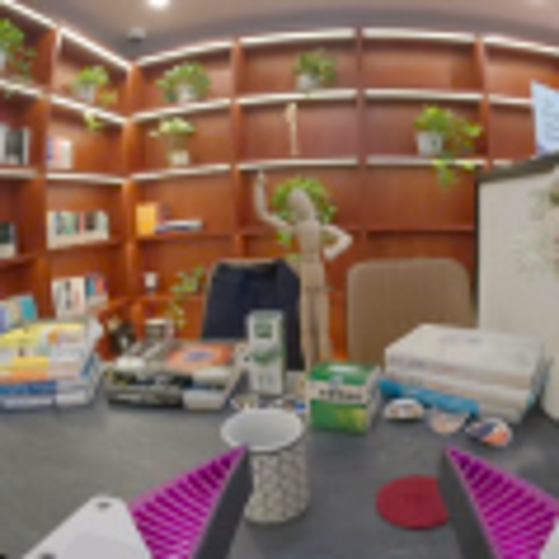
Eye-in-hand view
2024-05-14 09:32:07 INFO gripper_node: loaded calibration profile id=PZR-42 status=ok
### Please report the distance between the lens and the white patterned cup located at (270, 467). Use a full sentence.
The white patterned cup located at (270, 467) lies at roughly 0.34 metres from the camera.

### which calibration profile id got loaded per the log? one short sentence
The loaded calibration profile id is PZR-42.

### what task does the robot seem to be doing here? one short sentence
It looks like the gripper is moving in on a patterned cup, maybe to put it on the red coaster.

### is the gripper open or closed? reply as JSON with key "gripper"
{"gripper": "open"}

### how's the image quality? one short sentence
The scene is well lit, but the image is low-res and soft, with wide-angle distortion.

### For this image, is pixel (241, 162) less than 3.2 metres away from the camera? Reply YES or NO.
YES

